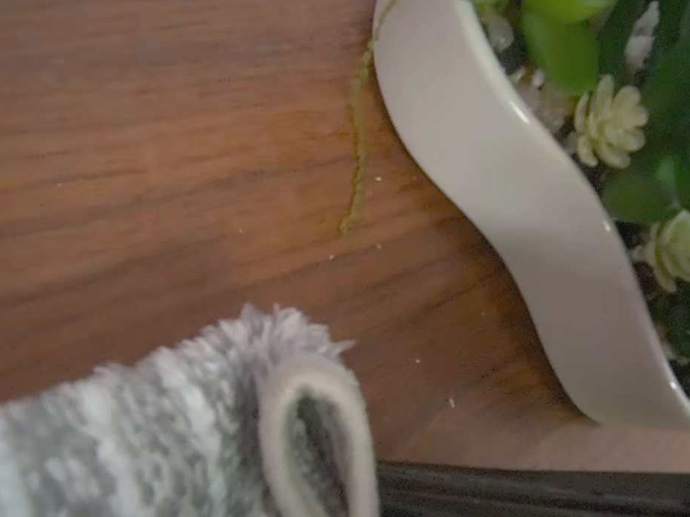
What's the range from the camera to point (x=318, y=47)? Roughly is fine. 14 cm.
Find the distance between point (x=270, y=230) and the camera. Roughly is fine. 12 cm.
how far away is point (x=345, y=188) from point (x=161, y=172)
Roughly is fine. 5 cm.
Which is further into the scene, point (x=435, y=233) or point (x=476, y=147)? Point (x=435, y=233).
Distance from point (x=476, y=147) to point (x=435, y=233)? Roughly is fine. 3 cm.
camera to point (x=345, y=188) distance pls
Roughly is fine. 14 cm.
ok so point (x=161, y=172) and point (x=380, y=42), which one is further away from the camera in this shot Point (x=380, y=42).
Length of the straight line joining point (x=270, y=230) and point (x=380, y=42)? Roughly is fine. 6 cm.
